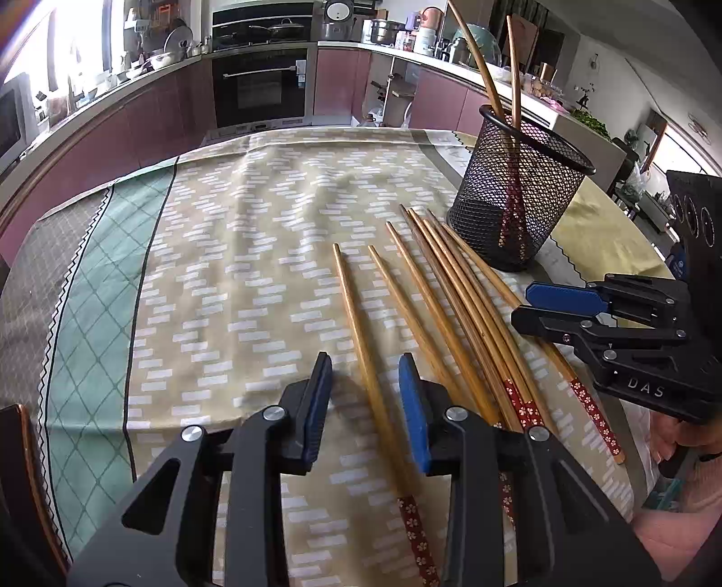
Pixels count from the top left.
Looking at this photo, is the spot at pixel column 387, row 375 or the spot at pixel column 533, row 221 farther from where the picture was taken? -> spot at pixel column 533, row 221
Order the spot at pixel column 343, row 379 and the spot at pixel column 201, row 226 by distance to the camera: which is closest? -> spot at pixel column 343, row 379
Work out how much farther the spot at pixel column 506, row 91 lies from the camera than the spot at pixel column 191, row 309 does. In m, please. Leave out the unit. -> 0.485
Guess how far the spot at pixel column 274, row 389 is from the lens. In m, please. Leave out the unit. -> 0.117
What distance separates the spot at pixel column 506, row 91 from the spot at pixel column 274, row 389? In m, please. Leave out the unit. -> 0.974
